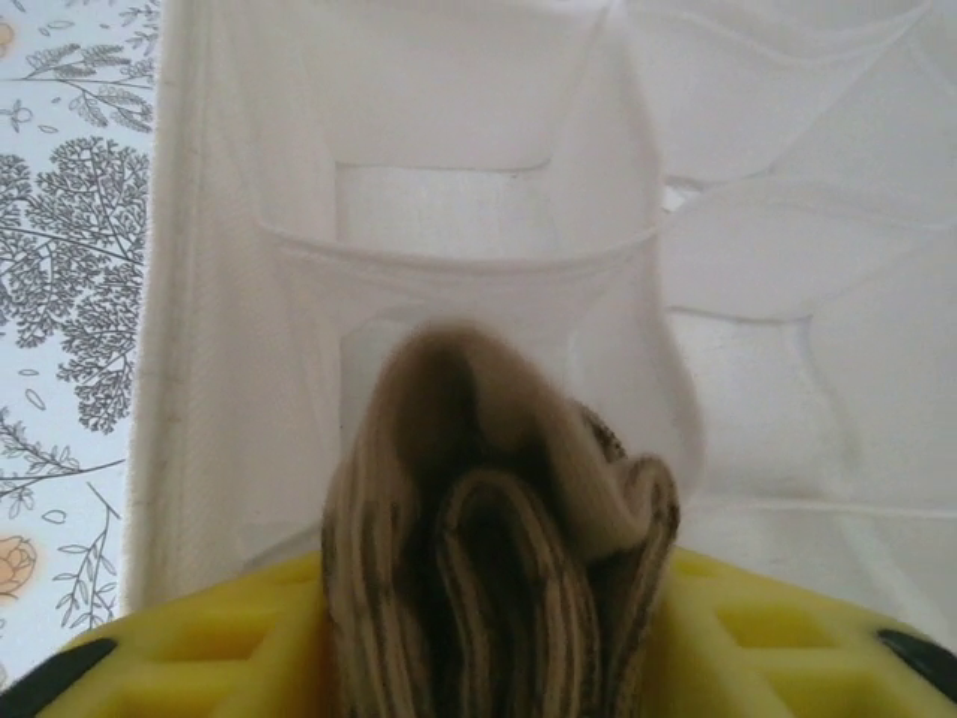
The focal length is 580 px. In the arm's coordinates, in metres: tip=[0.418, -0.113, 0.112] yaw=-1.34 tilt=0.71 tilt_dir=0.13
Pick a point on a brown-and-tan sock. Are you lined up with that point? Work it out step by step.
Brown-and-tan sock: at (494, 509)
Spot straight below the gripper: (494, 573)
Gap right in the picture ~ -0.002 m
Gap up in the picture ~ 0.011 m
Picture right, in the arm's axes = (cos(yaw), sin(yaw)) = (cos(-1.34), sin(-1.34)) = (0.229, -0.973)
Picture up, in the arm's axes = (-sin(yaw), cos(yaw)) = (0.973, 0.229)
Move = gap right * picture right + gap up * picture up = -0.002 * (0.229, -0.973) + 0.011 * (0.973, 0.229) = (0.010, 0.004) m
New position = tip + move = (0.418, -0.113) + (0.010, 0.004) = (0.428, -0.109) m
Length of the move = sqrt(0.010**2 + 0.004**2) = 0.011 m
Lined up (within 0.02 m)? 0.011 < 0.02, so yes
